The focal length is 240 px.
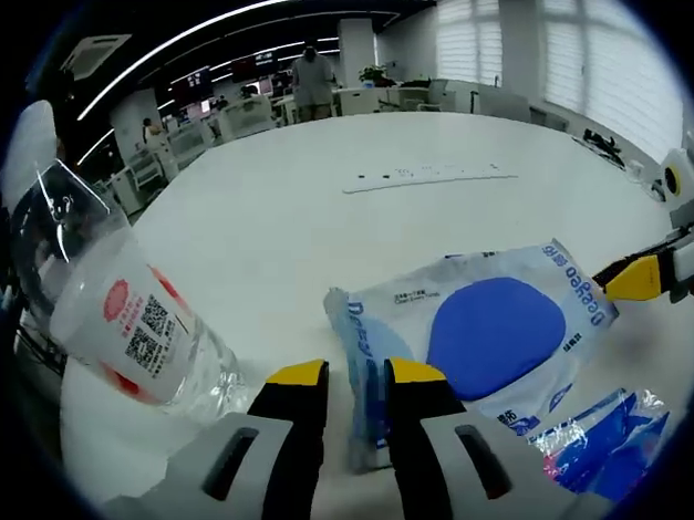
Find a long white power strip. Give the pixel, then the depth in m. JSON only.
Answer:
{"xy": [432, 175], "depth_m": 0.298}

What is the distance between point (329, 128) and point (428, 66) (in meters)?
4.487

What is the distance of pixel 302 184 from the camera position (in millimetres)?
317

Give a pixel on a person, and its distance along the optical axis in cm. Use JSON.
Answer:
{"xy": [314, 76], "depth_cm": 189.4}

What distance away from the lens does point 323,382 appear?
0.092 m

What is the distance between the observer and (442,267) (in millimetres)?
157

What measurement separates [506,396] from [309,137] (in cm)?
60.2

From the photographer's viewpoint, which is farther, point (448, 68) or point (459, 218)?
point (448, 68)

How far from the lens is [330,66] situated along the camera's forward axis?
6.220 ft

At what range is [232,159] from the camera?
50.1 centimetres

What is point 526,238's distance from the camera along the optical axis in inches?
7.44

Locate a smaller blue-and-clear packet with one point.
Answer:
(598,436)

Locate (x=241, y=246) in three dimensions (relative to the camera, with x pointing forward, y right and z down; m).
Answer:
(0.232, -0.112, -0.014)

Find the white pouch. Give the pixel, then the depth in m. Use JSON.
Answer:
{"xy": [482, 331], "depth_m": 0.119}

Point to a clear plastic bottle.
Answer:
[116,309]

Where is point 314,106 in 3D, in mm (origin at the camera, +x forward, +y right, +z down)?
(2201, -374, -1709)

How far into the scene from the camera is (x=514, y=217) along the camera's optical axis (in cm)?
21.5

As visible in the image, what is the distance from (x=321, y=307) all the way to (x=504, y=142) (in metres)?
0.590

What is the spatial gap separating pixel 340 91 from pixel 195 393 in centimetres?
311.6

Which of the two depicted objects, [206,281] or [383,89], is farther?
[383,89]

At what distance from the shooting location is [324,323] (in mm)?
157

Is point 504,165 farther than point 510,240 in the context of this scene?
Yes

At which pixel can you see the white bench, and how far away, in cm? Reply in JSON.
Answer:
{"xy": [327, 215], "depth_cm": 25.1}
